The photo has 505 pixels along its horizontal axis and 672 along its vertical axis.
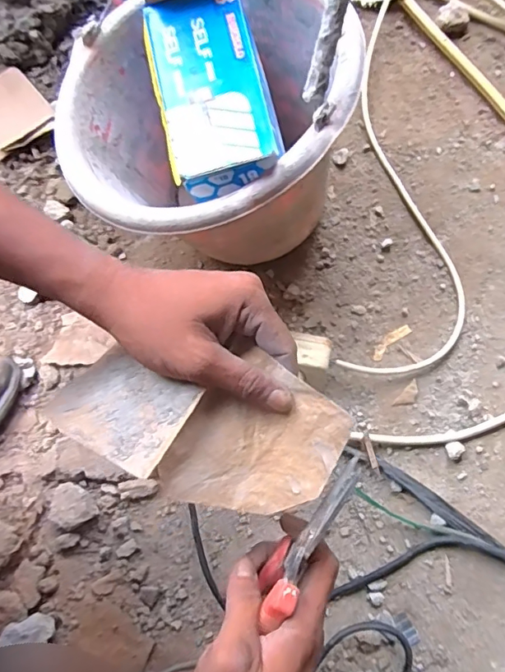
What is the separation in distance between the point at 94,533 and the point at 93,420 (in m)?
0.324

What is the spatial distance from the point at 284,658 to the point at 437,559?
305 mm

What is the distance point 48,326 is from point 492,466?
0.559 m

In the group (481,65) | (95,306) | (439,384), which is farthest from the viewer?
(481,65)

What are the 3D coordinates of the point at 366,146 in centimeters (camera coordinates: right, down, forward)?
(15.1, -24.1, 62.6)

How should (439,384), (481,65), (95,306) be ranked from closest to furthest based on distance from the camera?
(95,306) < (439,384) < (481,65)

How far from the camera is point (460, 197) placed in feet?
1.952

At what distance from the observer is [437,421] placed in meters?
0.542

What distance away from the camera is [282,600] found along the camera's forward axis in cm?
28.4

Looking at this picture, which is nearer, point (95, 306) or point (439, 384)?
point (95, 306)

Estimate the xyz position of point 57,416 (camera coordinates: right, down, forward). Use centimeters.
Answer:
(-12.3, 5.3, 33.3)

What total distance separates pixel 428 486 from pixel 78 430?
0.388 metres

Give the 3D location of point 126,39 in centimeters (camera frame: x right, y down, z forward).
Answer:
(-12.2, -29.8, 51.5)

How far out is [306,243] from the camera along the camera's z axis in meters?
0.608

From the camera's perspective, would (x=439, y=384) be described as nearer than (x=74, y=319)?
Yes

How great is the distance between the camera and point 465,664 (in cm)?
48.7

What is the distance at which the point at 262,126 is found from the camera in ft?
1.414

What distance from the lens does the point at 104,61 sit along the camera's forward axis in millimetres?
508

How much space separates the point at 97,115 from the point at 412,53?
0.426 metres

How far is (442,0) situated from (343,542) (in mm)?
724

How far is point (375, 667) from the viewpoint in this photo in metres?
0.503

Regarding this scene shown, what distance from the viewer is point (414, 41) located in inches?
25.73
